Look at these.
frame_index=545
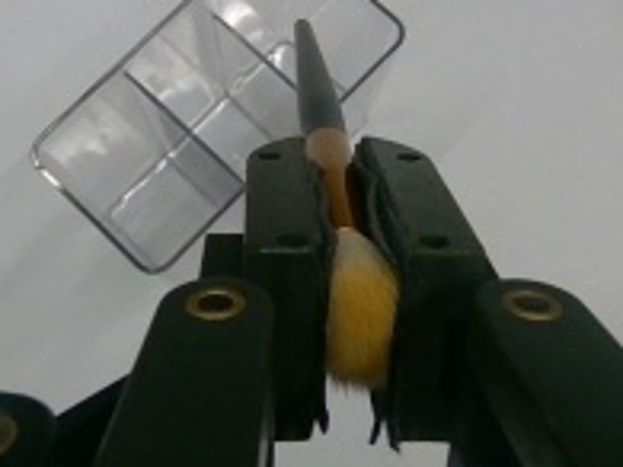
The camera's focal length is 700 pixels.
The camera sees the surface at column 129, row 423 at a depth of 2.4 in.
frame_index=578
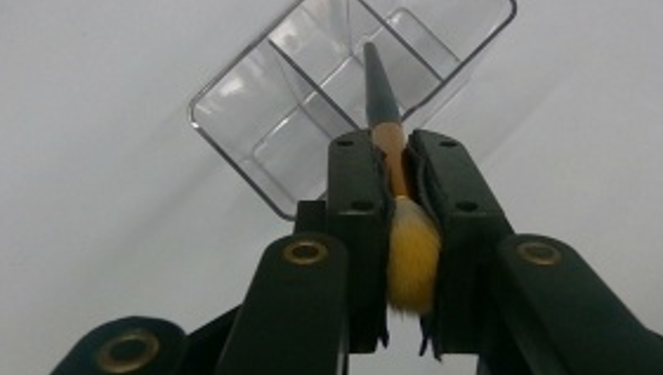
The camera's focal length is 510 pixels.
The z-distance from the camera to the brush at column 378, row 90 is 6.6 in.
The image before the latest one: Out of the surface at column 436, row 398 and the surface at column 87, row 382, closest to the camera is the surface at column 436, row 398.
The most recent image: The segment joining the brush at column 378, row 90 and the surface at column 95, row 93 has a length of 8.1 in.
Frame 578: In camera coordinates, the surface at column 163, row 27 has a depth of 12.1 in.
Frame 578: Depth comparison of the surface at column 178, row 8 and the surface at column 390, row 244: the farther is the surface at column 178, row 8.
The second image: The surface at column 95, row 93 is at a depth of 12.0 in.
